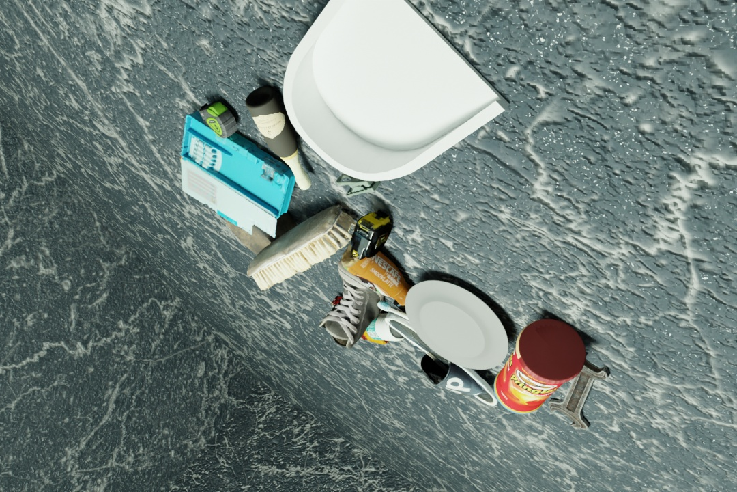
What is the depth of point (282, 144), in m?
0.902
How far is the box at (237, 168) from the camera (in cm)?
111.0
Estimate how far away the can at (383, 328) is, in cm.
125.1
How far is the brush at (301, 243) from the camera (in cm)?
108.9
